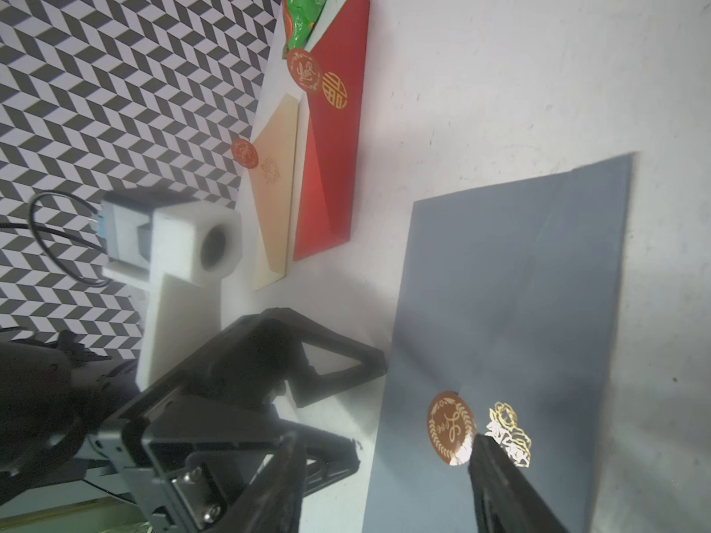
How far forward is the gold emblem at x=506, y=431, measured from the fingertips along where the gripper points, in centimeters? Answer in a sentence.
The fingertips would draw level with the gold emblem at x=506, y=431 after a forward move of 1.9 cm.
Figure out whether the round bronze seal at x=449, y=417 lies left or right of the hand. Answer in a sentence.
Aligning the TCP with the round bronze seal at x=449, y=417 requires a shift to the right.
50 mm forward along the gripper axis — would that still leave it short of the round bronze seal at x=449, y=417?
no
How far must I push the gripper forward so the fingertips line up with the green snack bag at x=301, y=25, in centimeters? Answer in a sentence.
Only counting the approach direction, the green snack bag at x=301, y=25 is forward of the fingertip plane by 39.4 cm.
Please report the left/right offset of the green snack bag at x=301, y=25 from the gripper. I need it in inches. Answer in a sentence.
The left-right offset of the green snack bag at x=301, y=25 with respect to the end effector is 3.5 in left.
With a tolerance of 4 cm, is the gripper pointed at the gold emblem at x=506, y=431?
no
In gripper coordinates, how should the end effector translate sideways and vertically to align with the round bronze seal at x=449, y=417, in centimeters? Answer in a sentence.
Aligning the claw with the round bronze seal at x=449, y=417 in the gripper frame takes 3.6 cm right and 2.9 cm down.
